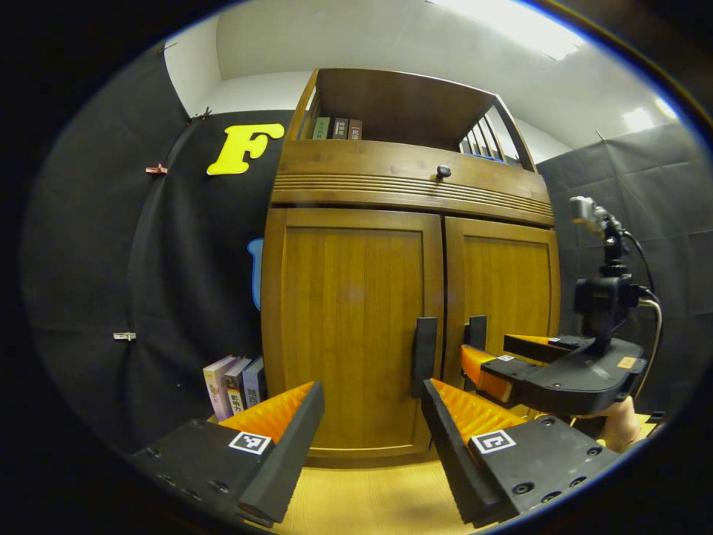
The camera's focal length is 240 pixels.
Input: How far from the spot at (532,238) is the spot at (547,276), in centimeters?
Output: 9.7 centimeters
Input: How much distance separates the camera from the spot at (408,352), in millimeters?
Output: 340 millimeters
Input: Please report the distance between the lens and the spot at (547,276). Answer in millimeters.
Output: 369 millimeters
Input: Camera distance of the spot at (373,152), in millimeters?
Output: 380 millimeters
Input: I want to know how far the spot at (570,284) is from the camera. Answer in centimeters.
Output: 81.9 centimeters
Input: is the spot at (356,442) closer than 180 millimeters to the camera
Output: no
